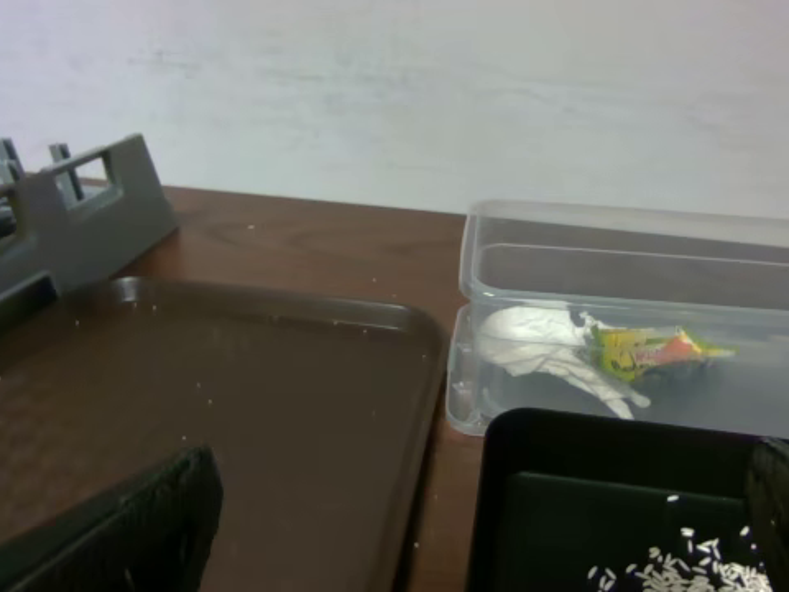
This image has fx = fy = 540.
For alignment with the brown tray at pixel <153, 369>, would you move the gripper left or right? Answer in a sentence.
To bring the tool in line with the brown tray at pixel <153, 369>, nudge it left.
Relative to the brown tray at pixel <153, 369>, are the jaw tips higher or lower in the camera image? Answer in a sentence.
The jaw tips are lower in the camera image.
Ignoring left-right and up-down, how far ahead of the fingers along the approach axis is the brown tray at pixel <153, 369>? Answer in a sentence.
For the fingertips to be even with the brown tray at pixel <153, 369>, the arm must advance 23.2 cm.
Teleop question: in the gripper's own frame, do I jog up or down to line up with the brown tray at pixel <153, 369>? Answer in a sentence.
In the gripper's own frame, pointing straight at the brown tray at pixel <153, 369> requires the gripper to move down.
